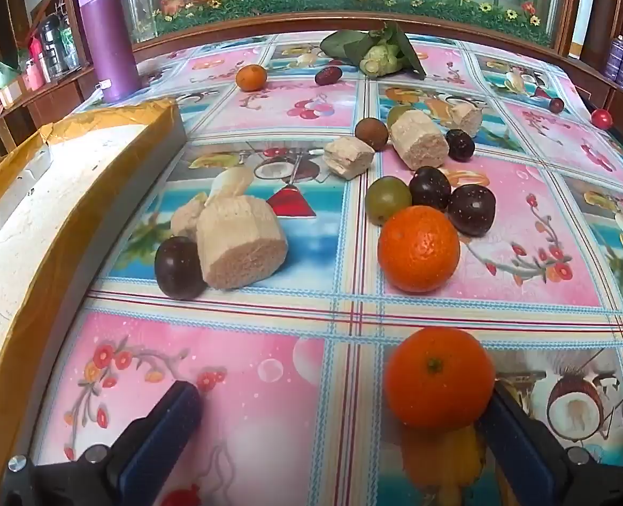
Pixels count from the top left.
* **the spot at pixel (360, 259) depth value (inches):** 5.9
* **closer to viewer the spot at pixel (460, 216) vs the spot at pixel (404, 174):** spot at pixel (460, 216)
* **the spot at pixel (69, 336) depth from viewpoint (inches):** 5.1
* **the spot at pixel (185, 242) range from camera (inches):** 5.4
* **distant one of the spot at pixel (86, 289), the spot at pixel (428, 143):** spot at pixel (428, 143)
